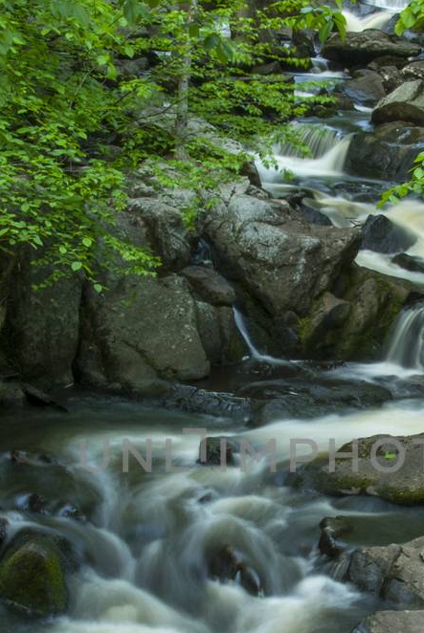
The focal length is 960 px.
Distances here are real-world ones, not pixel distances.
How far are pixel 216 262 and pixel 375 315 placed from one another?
2.04m

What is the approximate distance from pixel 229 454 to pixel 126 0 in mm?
5311

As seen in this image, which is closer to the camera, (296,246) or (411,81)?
(296,246)

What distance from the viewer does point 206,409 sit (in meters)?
9.98

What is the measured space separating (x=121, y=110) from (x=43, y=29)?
211 centimetres

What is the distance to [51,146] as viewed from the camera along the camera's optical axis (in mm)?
9691

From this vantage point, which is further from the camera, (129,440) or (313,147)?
(313,147)

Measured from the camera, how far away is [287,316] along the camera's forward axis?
1136cm

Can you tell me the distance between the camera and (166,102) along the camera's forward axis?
11407 millimetres

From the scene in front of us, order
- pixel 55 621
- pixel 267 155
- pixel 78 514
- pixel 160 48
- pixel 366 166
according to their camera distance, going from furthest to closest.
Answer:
pixel 366 166 > pixel 267 155 > pixel 160 48 > pixel 78 514 > pixel 55 621

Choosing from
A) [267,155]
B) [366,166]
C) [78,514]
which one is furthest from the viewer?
[366,166]

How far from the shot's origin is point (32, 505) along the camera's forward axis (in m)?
7.66

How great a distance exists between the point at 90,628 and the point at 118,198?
3740 millimetres

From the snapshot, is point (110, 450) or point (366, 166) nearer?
point (110, 450)

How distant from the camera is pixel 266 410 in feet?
31.7

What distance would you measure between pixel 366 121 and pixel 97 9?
9.26 metres

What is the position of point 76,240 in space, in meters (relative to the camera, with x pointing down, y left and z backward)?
(-0.76, 1.39, -10.31)

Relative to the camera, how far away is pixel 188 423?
9.69m

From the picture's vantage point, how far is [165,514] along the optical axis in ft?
25.2

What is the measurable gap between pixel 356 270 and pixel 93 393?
356cm

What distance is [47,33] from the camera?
8.84m

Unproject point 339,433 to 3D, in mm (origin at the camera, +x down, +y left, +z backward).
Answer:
(1143, -1242, -9233)

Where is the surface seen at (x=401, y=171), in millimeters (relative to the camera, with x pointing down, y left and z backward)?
(-2118, -2815, -14402)
